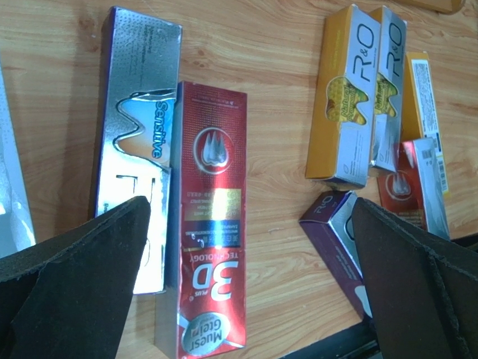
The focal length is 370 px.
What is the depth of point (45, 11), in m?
0.248
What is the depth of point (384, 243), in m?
0.115
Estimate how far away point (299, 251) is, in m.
0.359
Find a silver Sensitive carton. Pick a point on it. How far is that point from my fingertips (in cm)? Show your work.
Where the fingertips would meet: pixel (250, 207), depth ≈ 14.9 cm
Silver Sensitive carton: pixel (134, 124), depth ≈ 23.8 cm
Ahead = object depth - fingertip depth = 23.8 - 14.9 = 8.9 cm
Right of the fingertips ≈ -7.6 cm
Down from the fingertips ≈ -4.3 cm
Distance = sqrt(ahead^2 + right^2 + down^2) = sqrt(8.9^2 + (-7.6)^2 + (-4.3)^2) = 12.5 cm
